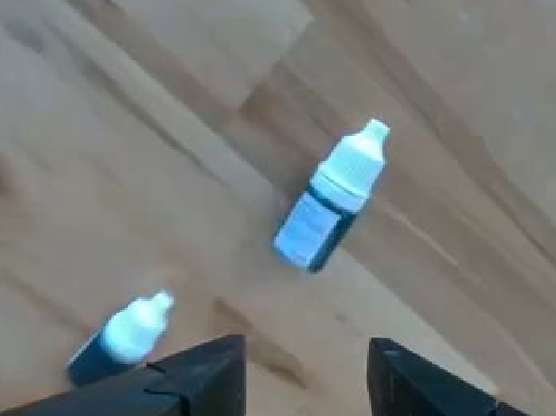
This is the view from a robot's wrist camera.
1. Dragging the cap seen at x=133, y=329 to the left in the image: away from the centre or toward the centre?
Away from the centre
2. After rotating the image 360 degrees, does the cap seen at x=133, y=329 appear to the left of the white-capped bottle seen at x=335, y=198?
Yes
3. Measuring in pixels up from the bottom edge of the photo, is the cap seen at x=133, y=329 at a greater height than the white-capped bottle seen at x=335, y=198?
No
